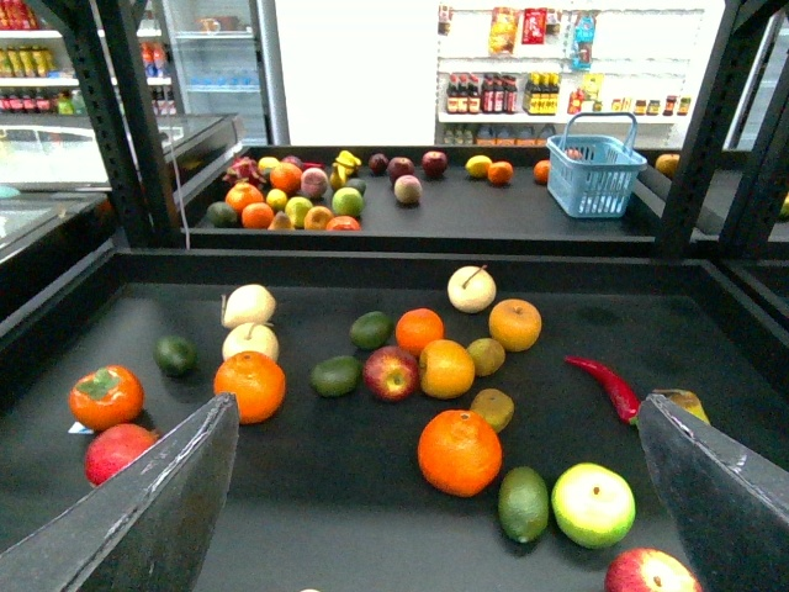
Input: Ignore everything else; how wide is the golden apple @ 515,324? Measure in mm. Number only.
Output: 84
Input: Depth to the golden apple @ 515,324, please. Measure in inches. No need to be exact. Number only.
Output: 31
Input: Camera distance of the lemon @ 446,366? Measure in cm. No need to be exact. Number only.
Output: 69
